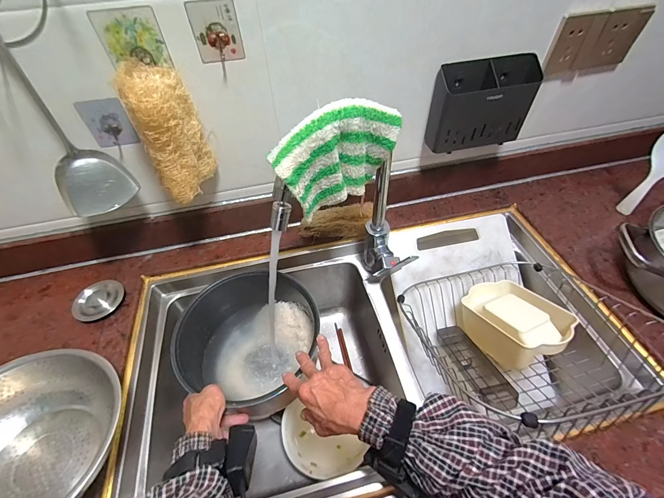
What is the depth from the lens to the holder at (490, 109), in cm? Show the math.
Opposite edges: (430, 103), (532, 103)
Real size parallel to the image plane ≈ 19.1 cm
Size in pixels = 532 − 430 = 102 px
Focal length ≈ 310 px
Depth = focal length × real size ÷ size in pixels = 310 × 19.1 ÷ 102 = 58.0 cm
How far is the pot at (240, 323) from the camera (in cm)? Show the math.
Opposite edges: (170, 347), (317, 347)
Real size parallel to the image plane ≈ 26.6 cm
Size in pixels = 317 − 170 = 147 px
Depth = focal length × real size ÷ size in pixels = 310 × 26.6 ÷ 147 = 56.1 cm
